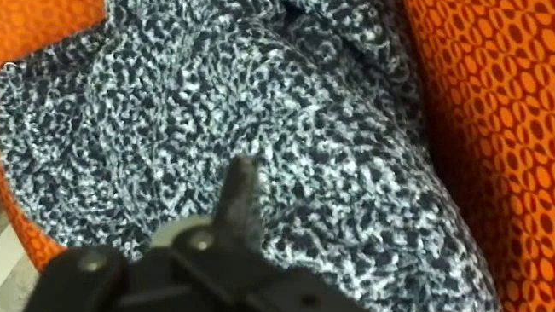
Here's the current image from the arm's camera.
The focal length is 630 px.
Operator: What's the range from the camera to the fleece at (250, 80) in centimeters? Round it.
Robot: 43cm
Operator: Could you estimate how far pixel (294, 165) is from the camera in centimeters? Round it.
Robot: 40cm
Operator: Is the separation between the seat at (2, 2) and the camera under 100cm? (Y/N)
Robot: Y
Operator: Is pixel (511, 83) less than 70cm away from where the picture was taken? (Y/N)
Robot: Y
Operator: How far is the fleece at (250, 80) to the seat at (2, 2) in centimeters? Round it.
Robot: 29cm
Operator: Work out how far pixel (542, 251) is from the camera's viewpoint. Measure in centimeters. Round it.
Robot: 38cm
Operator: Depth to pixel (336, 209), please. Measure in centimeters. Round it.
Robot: 39cm
